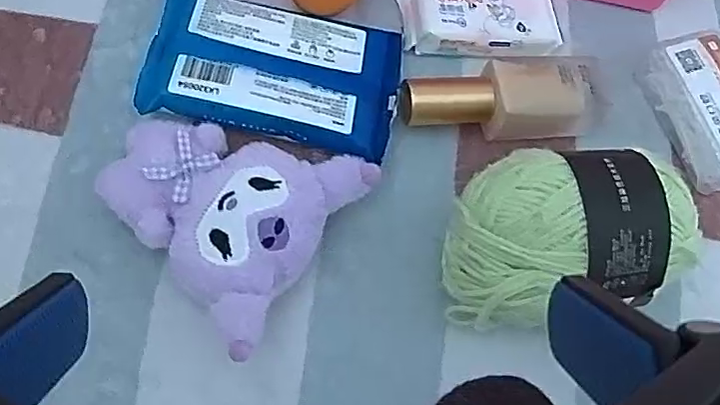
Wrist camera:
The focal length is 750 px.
Input: To shift a digital zoom from framing the foundation bottle at (497, 96) to framing the blue wipes pack at (268, 66), which horizontal direction must the view pan in the image, left or right?
Output: Left
Input: If pixels are streamed from the bottom row upward, does the green yarn ball arrive before the blue wipes pack at (268, 66)?
Output: Yes
Input: Which direction, as seen by the camera, would carry the green yarn ball away from the purple plush toy rather than toward it: right or left?
Output: Right
Input: Reading the image from its top edge downward, does the green yarn ball come after the white tissue pack at (478, 15)?
Output: Yes
Input: With left and right reversed by mistake, which of the green yarn ball or the purple plush toy would be picked as 'the one on the left'?
Output: The green yarn ball
Input: Is pulling the blue wipes pack at (268, 66) to the left in the photo a way to move it away from the foundation bottle at (497, 96)?
Output: Yes
